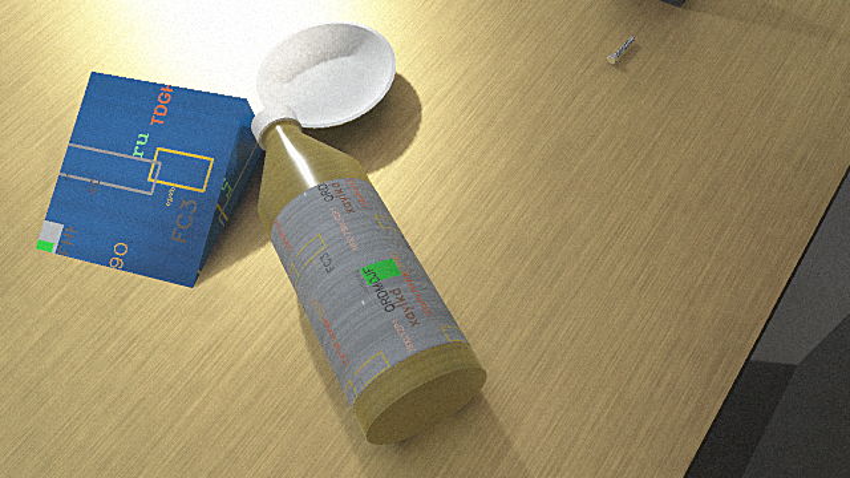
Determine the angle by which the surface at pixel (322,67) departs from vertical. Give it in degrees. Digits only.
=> 89
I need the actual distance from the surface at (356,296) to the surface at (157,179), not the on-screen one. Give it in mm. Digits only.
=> 193
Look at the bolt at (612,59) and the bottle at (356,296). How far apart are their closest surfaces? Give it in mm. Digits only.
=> 197
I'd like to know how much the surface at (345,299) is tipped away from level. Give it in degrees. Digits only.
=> 20
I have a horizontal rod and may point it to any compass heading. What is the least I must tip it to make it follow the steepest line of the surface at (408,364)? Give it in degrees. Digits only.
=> 0
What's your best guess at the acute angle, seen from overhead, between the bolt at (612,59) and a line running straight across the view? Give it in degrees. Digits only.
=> 48
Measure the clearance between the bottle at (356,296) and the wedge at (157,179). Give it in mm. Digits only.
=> 9
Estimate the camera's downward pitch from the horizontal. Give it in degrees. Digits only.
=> 59
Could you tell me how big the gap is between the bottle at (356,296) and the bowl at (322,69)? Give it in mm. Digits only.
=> 6
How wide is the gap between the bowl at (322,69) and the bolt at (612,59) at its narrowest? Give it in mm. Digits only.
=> 149
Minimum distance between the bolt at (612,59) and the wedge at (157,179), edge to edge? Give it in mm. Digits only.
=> 247
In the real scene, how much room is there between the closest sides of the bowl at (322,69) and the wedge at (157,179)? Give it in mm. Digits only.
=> 10
